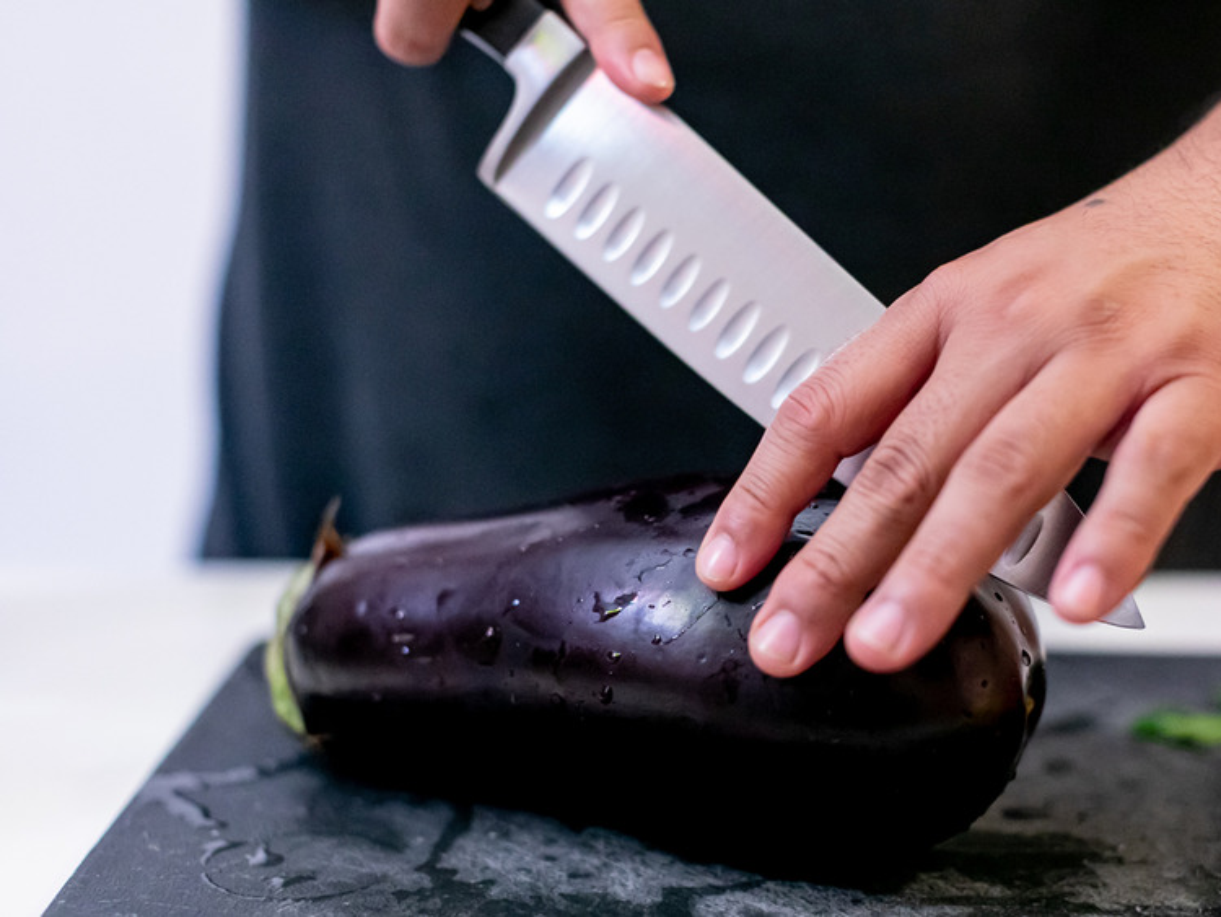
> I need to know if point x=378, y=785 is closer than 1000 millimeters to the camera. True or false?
true
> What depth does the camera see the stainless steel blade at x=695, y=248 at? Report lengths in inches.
I'd say 21.0 inches.
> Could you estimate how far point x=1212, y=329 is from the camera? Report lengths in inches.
Roughly 17.5 inches from the viewpoint.
